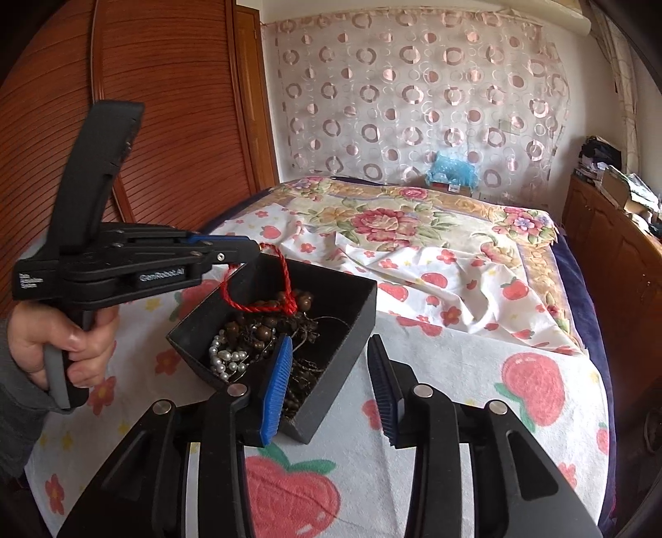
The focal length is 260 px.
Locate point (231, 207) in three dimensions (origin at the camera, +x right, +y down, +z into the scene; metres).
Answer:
(-0.473, -0.341, 1.132)

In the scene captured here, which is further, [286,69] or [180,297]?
[286,69]

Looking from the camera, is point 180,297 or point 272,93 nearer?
point 180,297

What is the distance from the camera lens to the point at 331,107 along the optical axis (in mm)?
1676

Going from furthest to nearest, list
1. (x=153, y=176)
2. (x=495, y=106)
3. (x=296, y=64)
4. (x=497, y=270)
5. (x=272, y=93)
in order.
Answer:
(x=272, y=93), (x=296, y=64), (x=495, y=106), (x=153, y=176), (x=497, y=270)

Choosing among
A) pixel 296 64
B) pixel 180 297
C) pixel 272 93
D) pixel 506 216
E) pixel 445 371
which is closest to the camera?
pixel 445 371

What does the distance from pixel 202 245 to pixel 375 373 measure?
0.127 metres

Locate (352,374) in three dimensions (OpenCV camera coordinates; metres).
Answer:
(0.019, 0.079, 0.200)

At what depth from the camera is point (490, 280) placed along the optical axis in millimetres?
598

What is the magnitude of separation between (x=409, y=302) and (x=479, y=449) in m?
0.565

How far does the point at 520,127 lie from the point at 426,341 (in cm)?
189.0

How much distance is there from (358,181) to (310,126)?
3.064ft

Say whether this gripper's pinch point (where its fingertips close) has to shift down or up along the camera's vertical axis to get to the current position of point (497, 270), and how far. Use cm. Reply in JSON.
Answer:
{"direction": "up", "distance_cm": 6.1}

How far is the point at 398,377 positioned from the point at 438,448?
3.6cm

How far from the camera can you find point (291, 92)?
5.562 feet

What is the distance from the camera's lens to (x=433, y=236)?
880mm

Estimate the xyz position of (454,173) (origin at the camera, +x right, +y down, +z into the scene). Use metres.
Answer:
(0.892, -0.759, 1.562)

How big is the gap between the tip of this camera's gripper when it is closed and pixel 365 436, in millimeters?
85

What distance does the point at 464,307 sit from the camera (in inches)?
21.76

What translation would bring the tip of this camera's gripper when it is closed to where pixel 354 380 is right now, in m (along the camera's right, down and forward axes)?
(0.019, 0.046, 0.066)

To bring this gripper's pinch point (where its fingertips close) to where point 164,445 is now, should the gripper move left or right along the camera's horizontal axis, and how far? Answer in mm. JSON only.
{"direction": "left", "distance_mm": 46}

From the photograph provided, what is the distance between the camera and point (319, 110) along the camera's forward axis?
1.723 m

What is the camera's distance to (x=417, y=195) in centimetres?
114.9

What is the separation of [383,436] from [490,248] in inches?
34.23

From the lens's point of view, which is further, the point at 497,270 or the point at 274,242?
the point at 274,242

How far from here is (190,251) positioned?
12.9 centimetres

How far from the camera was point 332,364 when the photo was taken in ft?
0.493
